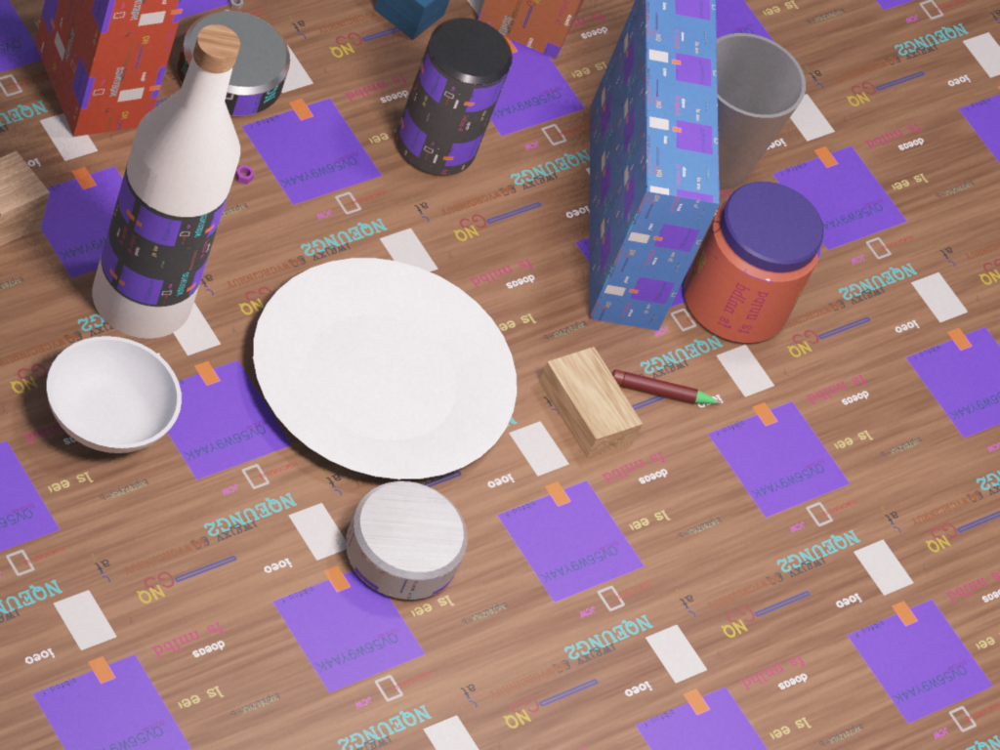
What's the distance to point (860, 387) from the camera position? I'd estimate 3.11 metres.
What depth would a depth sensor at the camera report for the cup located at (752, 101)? About 3.19 metres.
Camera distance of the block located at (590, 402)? 3.00 metres, roughly.
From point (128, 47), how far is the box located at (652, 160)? 0.40 metres
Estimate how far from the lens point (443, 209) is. Estimated at 3.11 metres.
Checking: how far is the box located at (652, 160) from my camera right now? 2.97 metres.
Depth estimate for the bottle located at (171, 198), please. 2.83 metres from the camera.
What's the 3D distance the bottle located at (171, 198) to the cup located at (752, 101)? About 0.57 metres.
